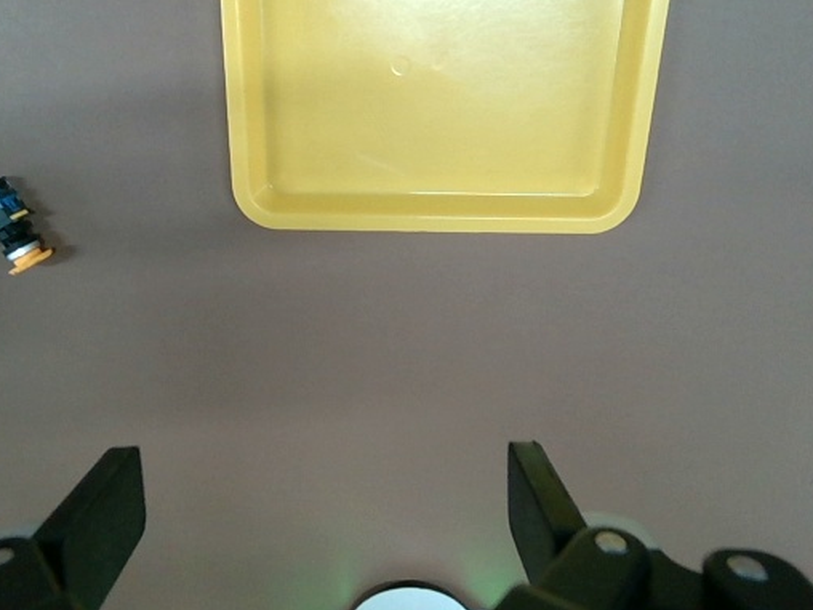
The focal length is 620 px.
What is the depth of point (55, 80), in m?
0.51
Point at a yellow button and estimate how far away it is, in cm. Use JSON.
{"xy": [4, 229], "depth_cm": 52.4}
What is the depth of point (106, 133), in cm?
52.3
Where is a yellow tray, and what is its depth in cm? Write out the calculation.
Pixel: (436, 216)
Opposite edges: (223, 52), (660, 55)
Span in the image = sqrt((660 - 223)^2 + (55 - 52)^2) = 437 px
Real span ≈ 33.1 cm
Distance from the camera = focal length * real span / span in the image = 620 * 33.1 / 437 = 47.0 cm
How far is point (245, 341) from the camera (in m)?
0.58
